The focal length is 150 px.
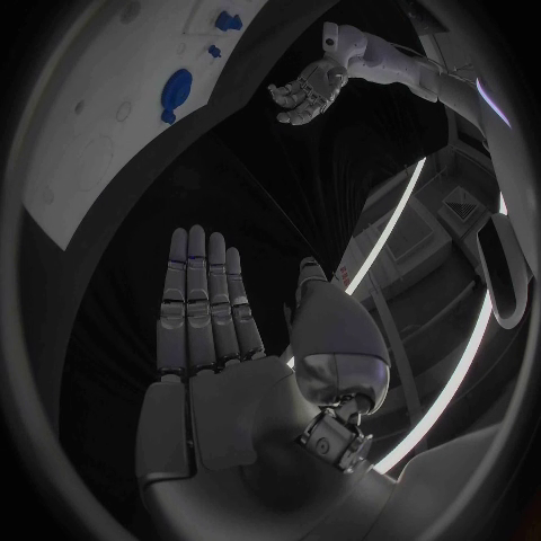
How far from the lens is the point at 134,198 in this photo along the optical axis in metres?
0.229

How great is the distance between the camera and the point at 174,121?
0.591 ft

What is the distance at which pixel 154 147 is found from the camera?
0.647ft

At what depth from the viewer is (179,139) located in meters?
0.267

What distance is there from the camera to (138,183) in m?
0.212
